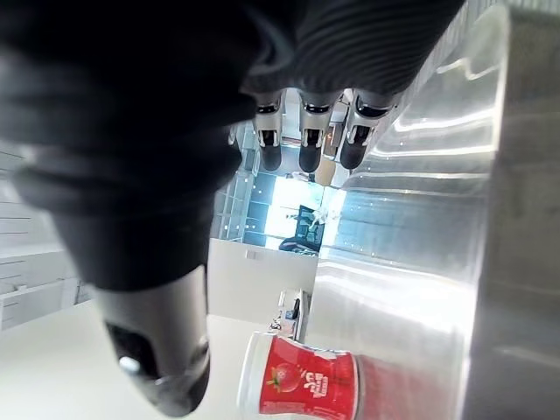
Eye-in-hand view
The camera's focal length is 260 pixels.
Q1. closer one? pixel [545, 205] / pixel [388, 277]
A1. pixel [545, 205]

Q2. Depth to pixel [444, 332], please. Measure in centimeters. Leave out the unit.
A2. 12.9

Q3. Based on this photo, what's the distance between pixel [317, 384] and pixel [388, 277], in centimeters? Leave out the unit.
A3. 9.8

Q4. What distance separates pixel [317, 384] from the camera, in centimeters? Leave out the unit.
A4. 19.8

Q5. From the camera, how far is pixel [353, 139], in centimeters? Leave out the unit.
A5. 16.4

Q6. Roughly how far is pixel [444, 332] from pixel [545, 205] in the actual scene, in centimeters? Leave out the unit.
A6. 7.1

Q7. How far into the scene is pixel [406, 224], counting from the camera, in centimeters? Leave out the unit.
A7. 20.0

